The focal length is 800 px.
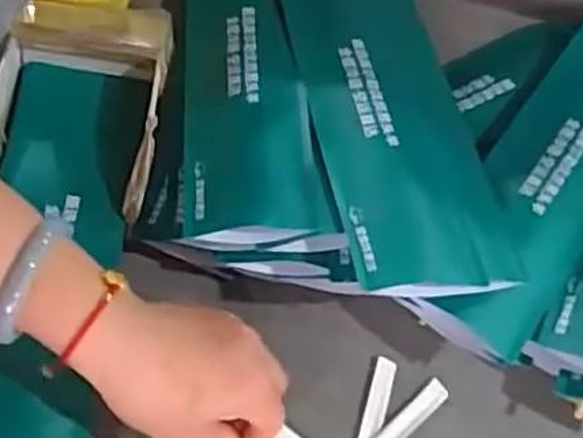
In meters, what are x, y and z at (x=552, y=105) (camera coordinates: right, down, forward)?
(0.178, -0.079, 0.567)

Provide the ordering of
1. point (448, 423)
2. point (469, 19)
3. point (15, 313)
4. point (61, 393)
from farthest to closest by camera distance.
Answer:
1. point (469, 19)
2. point (448, 423)
3. point (61, 393)
4. point (15, 313)

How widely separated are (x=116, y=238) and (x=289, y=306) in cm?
11.8

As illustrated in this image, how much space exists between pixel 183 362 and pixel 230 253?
9.7cm

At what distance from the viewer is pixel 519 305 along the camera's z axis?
48.7cm

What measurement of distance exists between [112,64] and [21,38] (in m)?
0.06

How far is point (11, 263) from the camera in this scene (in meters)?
0.38

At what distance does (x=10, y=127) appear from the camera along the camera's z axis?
495mm

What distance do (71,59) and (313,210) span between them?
199 millimetres

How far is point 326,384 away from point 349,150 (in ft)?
0.47

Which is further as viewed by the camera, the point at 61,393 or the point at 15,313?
the point at 61,393

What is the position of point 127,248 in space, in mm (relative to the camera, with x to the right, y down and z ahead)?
(-104, 19, 499)

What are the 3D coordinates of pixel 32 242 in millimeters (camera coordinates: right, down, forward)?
(-126, 12, 379)

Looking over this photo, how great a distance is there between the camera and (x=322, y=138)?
1.654 ft

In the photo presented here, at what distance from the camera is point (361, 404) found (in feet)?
1.63

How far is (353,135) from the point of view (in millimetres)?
504

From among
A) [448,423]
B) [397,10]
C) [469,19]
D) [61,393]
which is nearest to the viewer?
[61,393]

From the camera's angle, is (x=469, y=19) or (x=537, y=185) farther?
(x=469, y=19)

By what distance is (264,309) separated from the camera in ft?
1.67

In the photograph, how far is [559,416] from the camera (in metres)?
0.52

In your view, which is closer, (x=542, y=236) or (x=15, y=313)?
(x=15, y=313)

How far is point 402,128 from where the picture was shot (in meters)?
0.52

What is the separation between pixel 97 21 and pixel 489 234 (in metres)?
0.28
